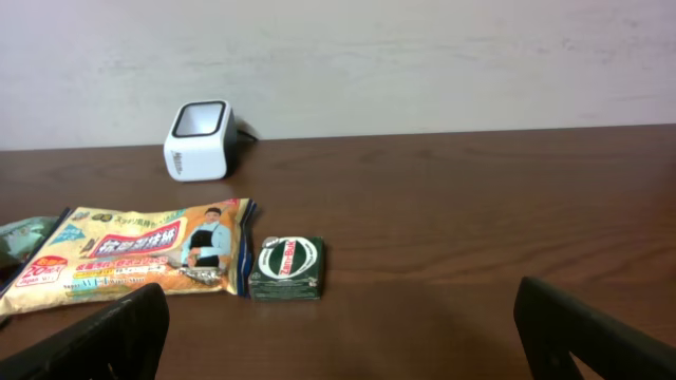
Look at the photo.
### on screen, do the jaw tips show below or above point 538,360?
Above.

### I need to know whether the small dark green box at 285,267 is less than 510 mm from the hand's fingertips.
Yes.

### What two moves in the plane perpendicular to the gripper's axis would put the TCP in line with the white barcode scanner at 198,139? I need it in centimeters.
19.5 cm to the left and 6.6 cm down.

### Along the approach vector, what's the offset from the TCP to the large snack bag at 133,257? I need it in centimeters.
18.4 cm.

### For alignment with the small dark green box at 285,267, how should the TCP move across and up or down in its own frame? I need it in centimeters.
4.5 cm to the left and 12.1 cm down.

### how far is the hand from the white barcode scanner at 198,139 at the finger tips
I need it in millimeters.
443 mm.

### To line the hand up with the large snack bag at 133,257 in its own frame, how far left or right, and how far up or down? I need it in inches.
7.3 in to the left and 4.5 in down.

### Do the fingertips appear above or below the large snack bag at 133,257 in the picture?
Below.

